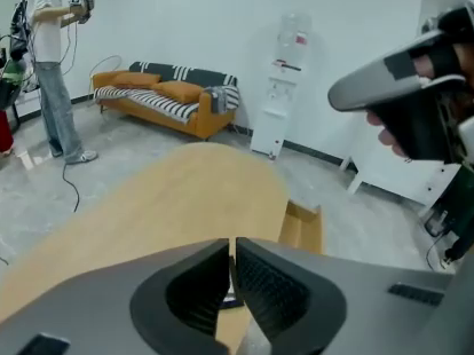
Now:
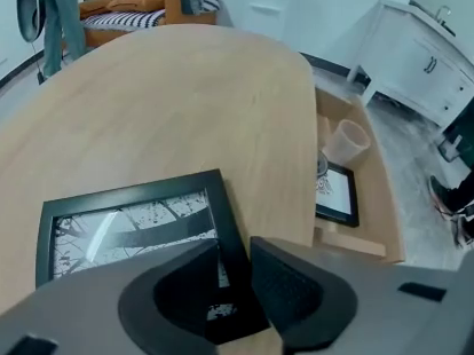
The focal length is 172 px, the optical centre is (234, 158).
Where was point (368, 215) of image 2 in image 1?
hidden
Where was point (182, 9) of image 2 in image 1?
[211, 110]
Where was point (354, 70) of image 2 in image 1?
[346, 160]
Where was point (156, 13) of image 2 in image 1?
[190, 106]
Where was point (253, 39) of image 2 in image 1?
[257, 167]
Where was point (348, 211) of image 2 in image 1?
hidden
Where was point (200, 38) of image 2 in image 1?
[225, 165]
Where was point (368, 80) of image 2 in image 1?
[356, 170]
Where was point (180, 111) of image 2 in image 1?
[216, 226]
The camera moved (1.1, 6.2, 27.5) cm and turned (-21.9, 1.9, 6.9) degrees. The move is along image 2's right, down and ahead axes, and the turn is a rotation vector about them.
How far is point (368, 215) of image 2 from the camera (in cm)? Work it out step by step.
Match in image 1: hidden, so can't triangulate
Depth by eye ≈ 22.7 cm
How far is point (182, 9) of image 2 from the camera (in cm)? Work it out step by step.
Match in image 1: (211, 110)
Lens distortion: too large to triangulate
Depth by eye ≈ 82.0 cm
